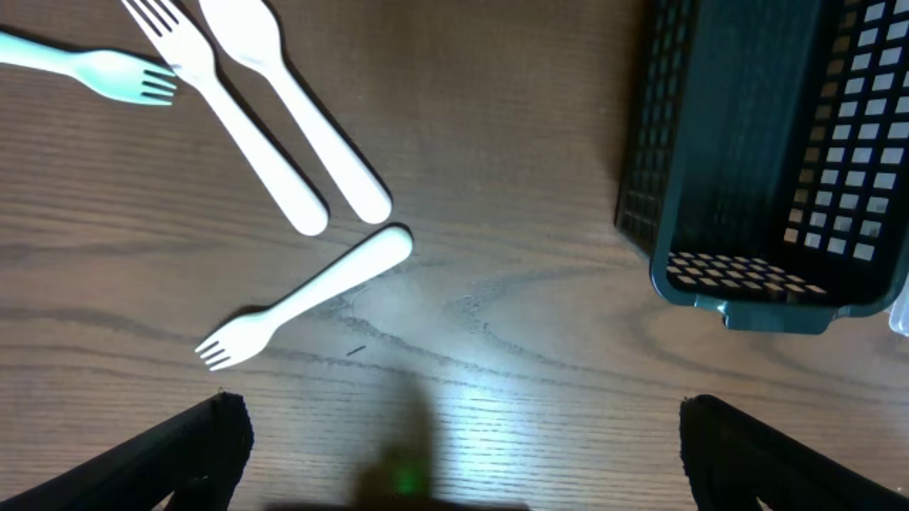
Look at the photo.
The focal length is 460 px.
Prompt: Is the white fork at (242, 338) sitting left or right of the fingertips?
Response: left

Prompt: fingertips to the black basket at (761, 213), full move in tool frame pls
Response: Right 19.8 cm, down 3.4 cm, forward 20.9 cm

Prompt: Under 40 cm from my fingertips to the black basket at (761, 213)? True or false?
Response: True

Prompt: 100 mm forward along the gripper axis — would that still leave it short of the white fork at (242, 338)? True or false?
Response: True

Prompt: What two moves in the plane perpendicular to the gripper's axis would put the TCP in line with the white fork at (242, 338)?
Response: Left 13.9 cm, down 10.6 cm

